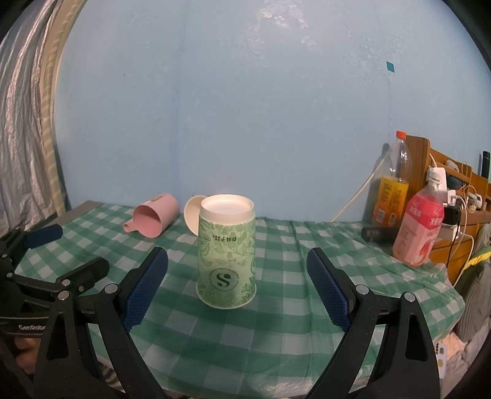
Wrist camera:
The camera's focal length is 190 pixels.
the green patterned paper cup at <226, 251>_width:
6.5 centimetres
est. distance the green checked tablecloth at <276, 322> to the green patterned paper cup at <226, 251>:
11.5 centimetres
